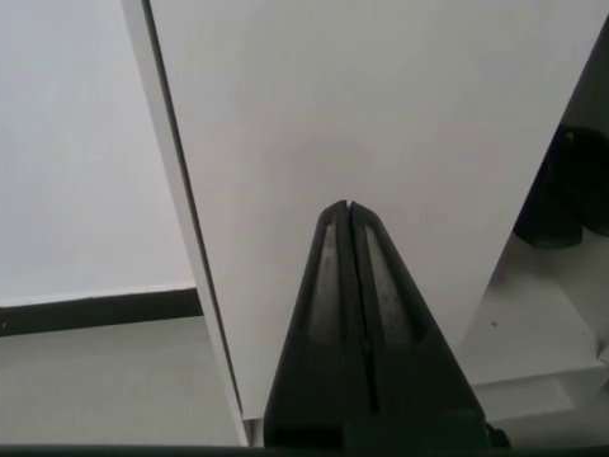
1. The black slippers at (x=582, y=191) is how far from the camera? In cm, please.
46.0 centimetres.
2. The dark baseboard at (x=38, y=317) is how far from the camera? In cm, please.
71.5 centimetres.
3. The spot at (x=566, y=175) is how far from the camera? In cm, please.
47.6 centimetres.
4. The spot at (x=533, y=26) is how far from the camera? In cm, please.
24.4 centimetres.
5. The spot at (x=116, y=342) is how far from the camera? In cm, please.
72.3 centimetres.
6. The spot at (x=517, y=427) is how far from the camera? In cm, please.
62.8 centimetres.
